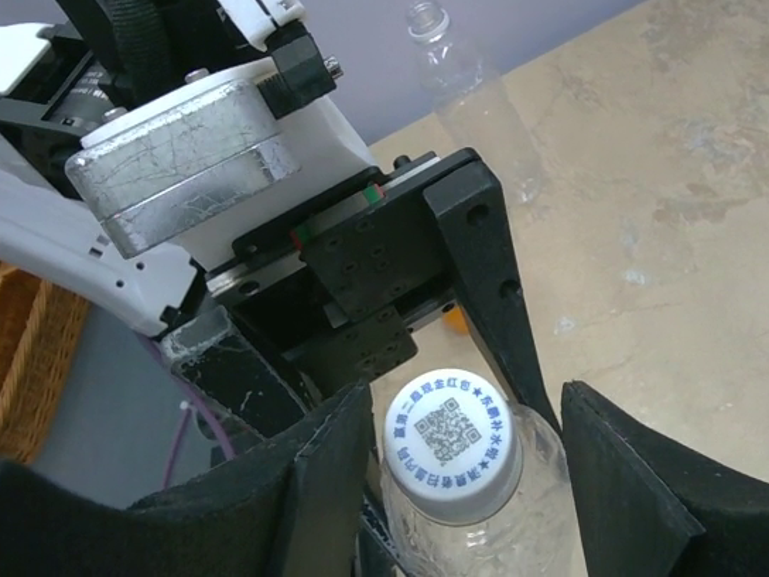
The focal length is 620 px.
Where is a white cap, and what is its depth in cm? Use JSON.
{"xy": [450, 443], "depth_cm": 13.3}
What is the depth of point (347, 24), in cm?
65.8
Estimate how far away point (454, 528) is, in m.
0.156
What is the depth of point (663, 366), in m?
0.447
